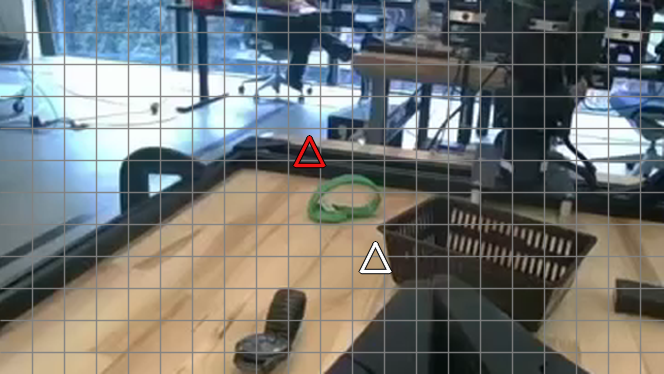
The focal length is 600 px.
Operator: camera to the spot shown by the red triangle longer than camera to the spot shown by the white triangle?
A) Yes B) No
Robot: A
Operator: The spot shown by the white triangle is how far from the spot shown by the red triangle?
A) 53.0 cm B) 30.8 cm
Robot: B
